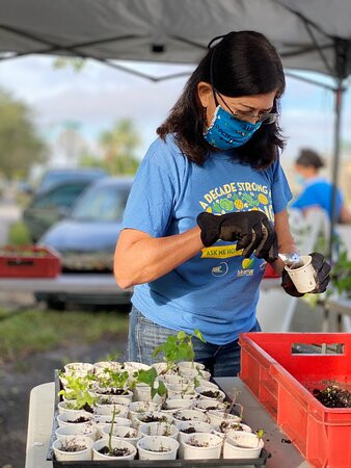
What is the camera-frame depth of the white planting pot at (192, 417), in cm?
177.4
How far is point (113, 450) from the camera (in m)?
1.555
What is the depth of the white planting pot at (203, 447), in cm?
156.7
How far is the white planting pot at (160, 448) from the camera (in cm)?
156.8
